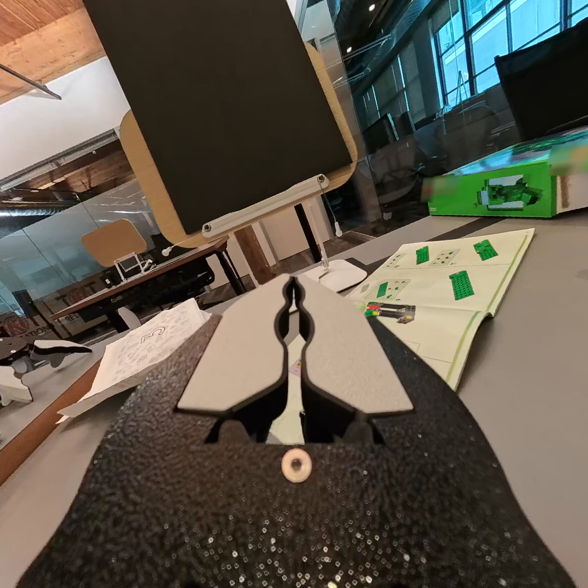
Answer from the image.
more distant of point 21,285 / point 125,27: point 21,285
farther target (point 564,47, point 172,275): point 172,275
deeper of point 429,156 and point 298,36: point 429,156
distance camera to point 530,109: 0.96 m
